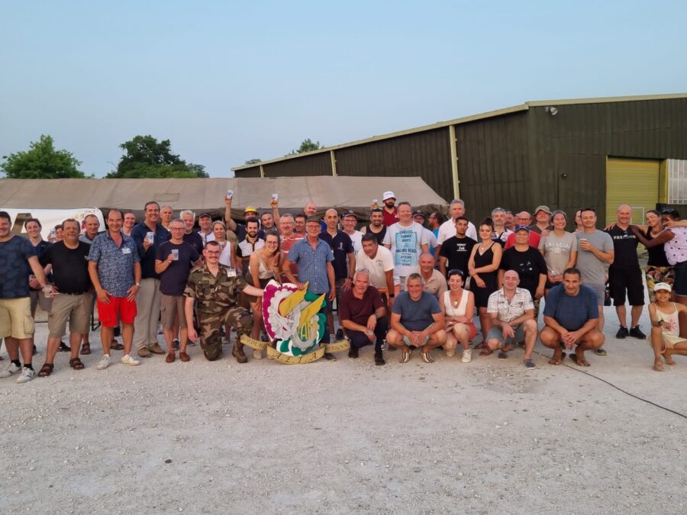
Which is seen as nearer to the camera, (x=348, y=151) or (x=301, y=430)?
(x=301, y=430)

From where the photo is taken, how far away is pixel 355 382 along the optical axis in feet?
16.3

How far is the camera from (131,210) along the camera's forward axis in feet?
38.1

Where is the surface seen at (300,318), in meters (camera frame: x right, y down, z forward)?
(-0.51, 0.71, 5.70)

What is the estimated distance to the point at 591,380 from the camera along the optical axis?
483 centimetres

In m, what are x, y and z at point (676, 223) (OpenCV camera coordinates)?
(4.15, -0.43, 6.25)

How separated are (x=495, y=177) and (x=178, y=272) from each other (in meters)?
14.3

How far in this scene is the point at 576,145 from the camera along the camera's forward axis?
1699 cm

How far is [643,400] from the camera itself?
168 inches

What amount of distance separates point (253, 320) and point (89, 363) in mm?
2004

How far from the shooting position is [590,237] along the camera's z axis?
612 cm

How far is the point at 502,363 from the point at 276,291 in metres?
2.69

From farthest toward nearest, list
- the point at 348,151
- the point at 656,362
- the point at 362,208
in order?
1. the point at 348,151
2. the point at 362,208
3. the point at 656,362

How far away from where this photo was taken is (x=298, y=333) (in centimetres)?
570

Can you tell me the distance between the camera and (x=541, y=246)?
6.27 meters

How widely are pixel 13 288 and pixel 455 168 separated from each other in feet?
51.7

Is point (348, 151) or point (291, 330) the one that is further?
point (348, 151)

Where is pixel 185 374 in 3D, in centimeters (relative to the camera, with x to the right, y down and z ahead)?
(-174, 128, 531)

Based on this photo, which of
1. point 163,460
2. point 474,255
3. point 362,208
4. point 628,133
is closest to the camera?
point 163,460

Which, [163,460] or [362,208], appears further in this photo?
[362,208]

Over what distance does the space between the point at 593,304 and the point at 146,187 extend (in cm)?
1103

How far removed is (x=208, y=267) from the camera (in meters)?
5.85

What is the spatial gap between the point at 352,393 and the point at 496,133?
48.6ft
